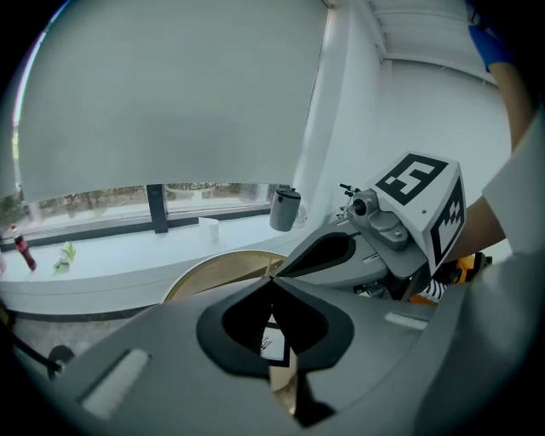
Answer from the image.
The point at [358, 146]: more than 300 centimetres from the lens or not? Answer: No
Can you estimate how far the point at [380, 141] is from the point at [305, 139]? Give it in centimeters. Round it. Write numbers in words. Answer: One hundred thirty-three centimetres
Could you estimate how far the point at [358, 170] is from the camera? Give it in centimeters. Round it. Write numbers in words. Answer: One hundred thirty centimetres
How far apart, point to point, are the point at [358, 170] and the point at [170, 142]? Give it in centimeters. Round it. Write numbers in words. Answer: One hundred seventy-two centimetres
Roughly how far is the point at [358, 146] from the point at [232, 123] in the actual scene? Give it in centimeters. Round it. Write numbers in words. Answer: One hundred twenty-seven centimetres
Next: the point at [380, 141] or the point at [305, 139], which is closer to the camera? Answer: The point at [305, 139]
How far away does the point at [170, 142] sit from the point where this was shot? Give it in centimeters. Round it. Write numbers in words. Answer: Forty-four centimetres
